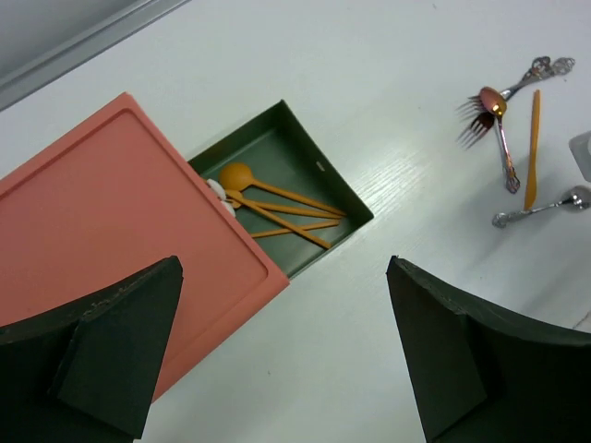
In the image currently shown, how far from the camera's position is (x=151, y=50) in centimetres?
50.9

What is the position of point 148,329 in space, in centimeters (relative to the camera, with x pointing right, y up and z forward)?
(-5.0, -3.5, 11.8)

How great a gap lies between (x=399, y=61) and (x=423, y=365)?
52.0 centimetres

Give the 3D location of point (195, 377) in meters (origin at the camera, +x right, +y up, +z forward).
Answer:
(-0.126, -0.188, 0.436)

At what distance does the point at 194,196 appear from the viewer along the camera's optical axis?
258mm

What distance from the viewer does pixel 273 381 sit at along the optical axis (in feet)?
1.45

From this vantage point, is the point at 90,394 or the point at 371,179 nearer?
the point at 90,394

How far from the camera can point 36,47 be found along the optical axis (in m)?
0.49

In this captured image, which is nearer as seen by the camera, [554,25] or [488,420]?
[488,420]

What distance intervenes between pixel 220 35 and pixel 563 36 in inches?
20.83

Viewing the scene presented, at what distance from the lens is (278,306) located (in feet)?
1.50

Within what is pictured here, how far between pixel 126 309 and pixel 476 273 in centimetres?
47.9

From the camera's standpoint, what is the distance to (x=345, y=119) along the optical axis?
0.51 metres

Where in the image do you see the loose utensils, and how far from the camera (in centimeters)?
(502,138), 51.9 centimeters

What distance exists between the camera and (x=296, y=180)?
49.0 cm

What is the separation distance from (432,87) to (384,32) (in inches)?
4.35

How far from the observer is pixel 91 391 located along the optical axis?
86 mm

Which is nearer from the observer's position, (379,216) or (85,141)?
(85,141)
